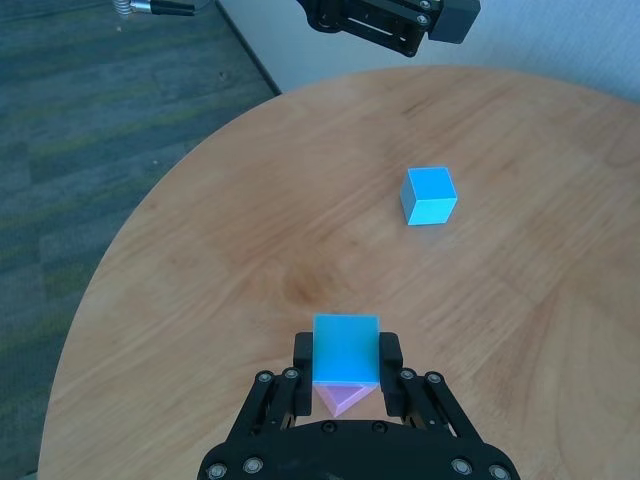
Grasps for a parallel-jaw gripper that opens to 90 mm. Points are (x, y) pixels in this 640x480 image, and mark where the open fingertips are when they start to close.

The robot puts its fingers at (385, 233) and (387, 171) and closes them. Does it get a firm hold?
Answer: No

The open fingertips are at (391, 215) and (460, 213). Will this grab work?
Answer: Yes

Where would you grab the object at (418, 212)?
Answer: [[389, 205], [457, 203]]

